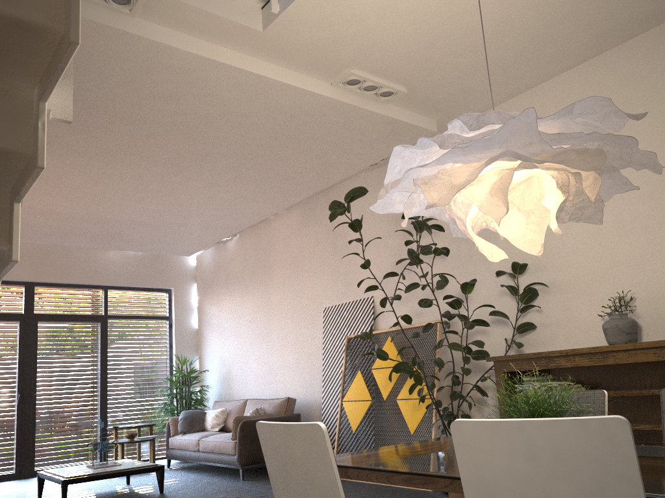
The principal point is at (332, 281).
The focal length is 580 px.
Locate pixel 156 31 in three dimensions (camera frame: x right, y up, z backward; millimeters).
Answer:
(-1208, 1709, -3939)

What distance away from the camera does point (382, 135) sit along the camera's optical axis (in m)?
5.70

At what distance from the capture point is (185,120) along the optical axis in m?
5.10

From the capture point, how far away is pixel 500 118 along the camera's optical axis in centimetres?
185

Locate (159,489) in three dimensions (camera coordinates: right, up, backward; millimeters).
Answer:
(-1883, -2281, -6258)

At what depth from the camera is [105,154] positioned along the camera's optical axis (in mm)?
5667

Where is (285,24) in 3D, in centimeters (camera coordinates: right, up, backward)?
(-33, 180, -405)

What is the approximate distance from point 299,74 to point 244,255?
479 cm

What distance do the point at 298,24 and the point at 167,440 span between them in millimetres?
6424

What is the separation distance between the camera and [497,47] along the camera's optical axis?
452 cm

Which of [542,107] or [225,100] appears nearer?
[225,100]

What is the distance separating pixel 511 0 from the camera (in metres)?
3.96

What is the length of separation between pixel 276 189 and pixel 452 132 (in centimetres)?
505

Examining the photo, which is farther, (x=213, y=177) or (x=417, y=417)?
(x=213, y=177)

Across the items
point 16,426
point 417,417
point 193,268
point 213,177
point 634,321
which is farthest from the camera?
point 193,268

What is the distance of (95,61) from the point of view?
13.5 ft

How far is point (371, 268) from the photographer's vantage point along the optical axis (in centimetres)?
678

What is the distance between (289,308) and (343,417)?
79.1 inches

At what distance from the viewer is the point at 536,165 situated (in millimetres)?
2008

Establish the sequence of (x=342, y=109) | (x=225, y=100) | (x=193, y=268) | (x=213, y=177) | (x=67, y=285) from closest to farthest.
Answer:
1. (x=225, y=100)
2. (x=342, y=109)
3. (x=213, y=177)
4. (x=67, y=285)
5. (x=193, y=268)

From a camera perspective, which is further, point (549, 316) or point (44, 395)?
point (44, 395)

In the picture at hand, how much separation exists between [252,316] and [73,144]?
4073 millimetres

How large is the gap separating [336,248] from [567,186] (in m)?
5.10
